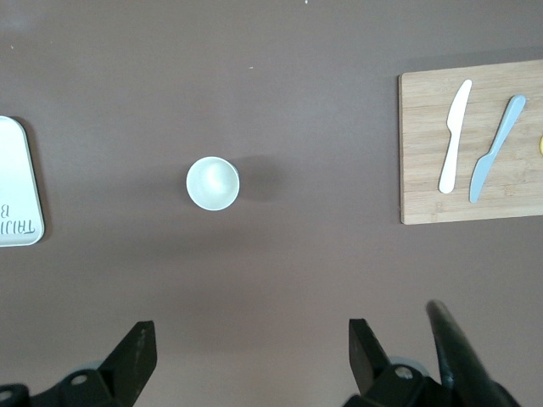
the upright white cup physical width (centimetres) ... 8.2
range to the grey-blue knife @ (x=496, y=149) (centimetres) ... 51.0
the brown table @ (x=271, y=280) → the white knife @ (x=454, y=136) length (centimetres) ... 37.8
